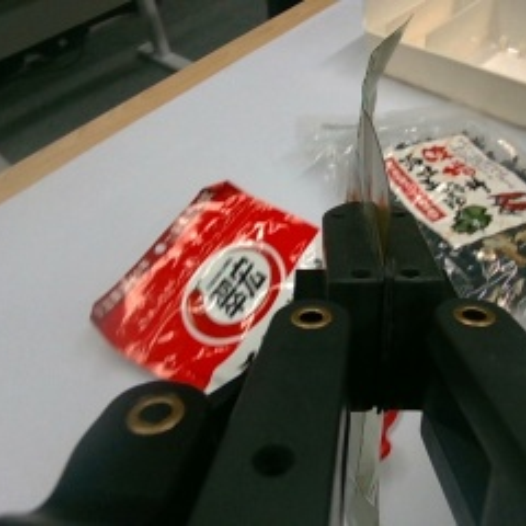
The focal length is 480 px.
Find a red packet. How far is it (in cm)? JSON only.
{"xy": [183, 316], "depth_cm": 33.1}
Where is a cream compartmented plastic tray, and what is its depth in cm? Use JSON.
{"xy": [498, 53], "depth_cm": 54.8}
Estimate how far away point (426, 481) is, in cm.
26.8
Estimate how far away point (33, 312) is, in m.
0.355
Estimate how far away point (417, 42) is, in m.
0.541
